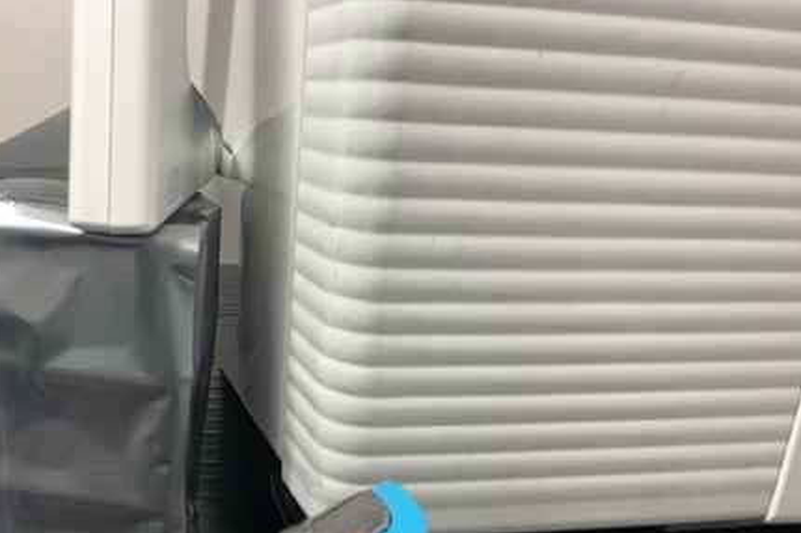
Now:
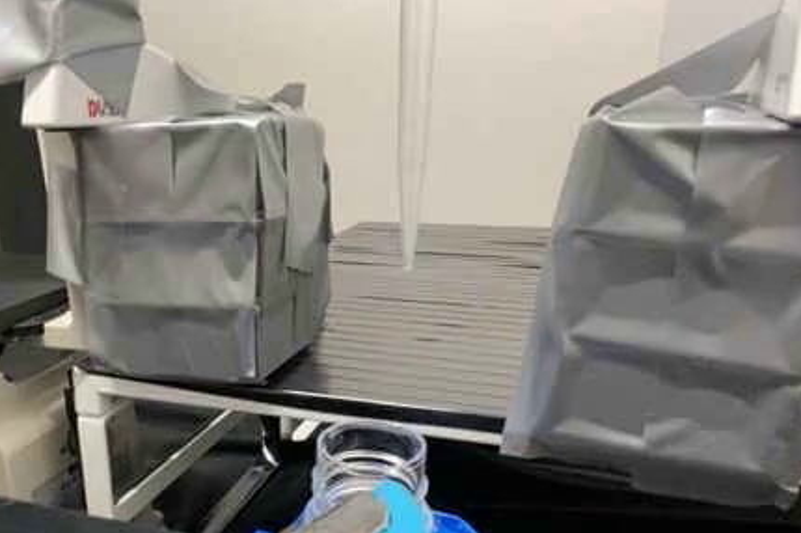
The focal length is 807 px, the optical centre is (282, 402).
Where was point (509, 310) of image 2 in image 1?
hidden
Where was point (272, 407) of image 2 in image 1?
out of view
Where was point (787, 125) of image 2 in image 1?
[80, 231]
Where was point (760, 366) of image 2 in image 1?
[116, 502]
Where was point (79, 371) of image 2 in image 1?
out of view
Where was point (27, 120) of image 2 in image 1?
out of view
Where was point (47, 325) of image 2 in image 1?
out of view
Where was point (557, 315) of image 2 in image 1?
out of view
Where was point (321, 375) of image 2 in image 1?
out of view
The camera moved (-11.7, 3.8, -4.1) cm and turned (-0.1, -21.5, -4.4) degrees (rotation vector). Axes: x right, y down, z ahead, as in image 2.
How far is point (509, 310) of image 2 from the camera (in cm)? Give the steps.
In image 1: hidden, so can't triangulate
Depth: about 49.6 cm
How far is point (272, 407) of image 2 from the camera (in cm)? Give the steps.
In image 1: out of view, so can't triangulate
Depth: about 36.9 cm
